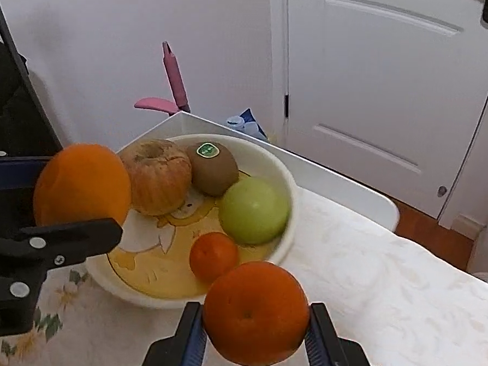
Which way should the bowl at pixel <149, 259> be pushed to move it toward the middle of the photo, left or right?

right

Trimming the image upward from its lower edge, which of the kiwi or the tangerine at pixel <256, 308> is the first to be trimmed off?

the tangerine

